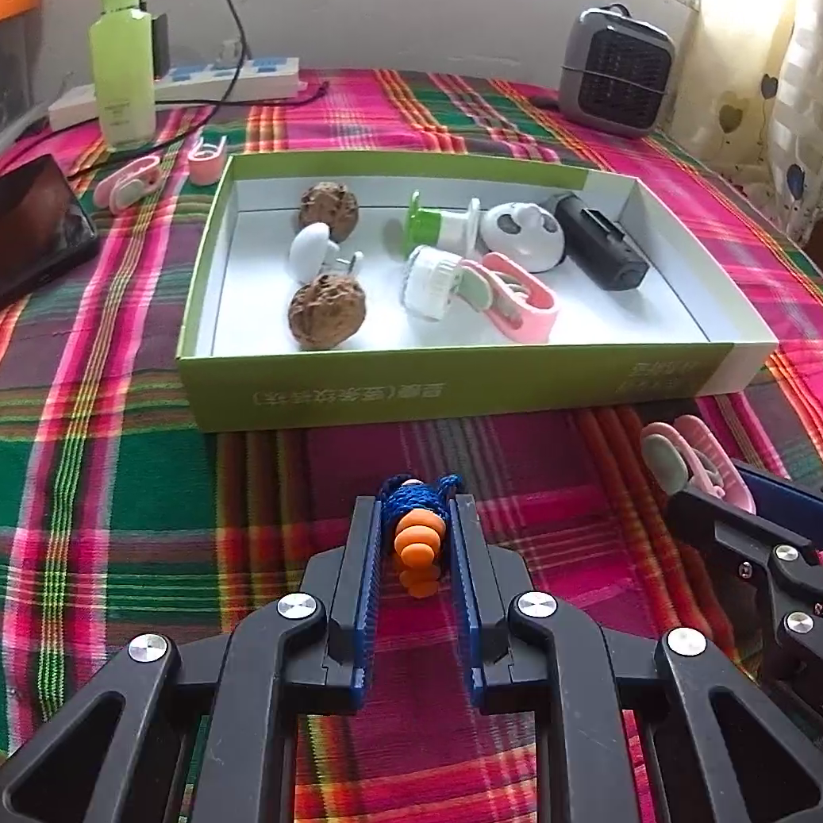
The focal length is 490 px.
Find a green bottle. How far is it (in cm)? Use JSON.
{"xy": [124, 31], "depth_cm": 22.8}
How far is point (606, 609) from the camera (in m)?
0.131
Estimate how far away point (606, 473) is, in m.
0.164
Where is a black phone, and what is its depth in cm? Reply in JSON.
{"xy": [31, 228], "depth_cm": 20.4}
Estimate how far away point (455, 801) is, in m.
0.091
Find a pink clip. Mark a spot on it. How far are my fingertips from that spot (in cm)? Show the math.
Where the fingertips would meet: at (410, 512), depth: about 13.1 cm
Pink clip: at (524, 307), depth: about 18.5 cm
Ahead = object depth - fingertip depth = 18.5 - 13.1 = 5.4 cm
Right of the fingertips: about 4.4 cm
Down from the fingertips: about -6.5 cm
Straight-line distance = sqrt(ahead^2 + right^2 + down^2) = sqrt(5.4^2 + 4.4^2 + (-6.5)^2) = 9.5 cm
